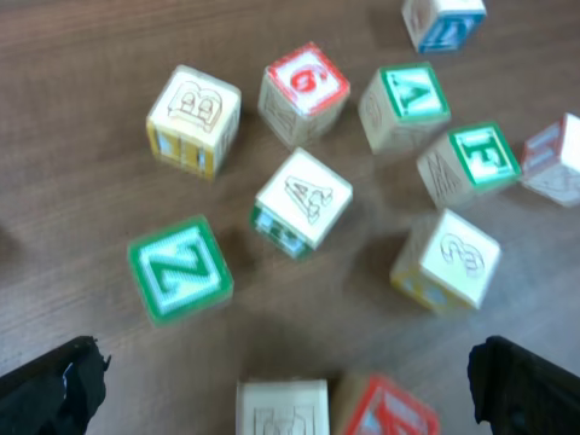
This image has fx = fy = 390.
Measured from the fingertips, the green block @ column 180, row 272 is 0.061 m away.
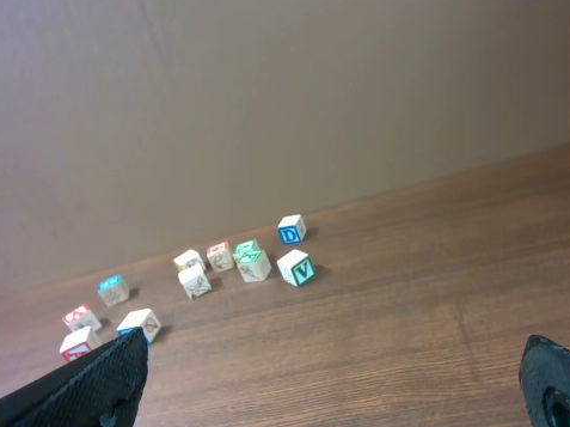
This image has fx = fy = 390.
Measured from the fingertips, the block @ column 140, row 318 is 0.421 m away.
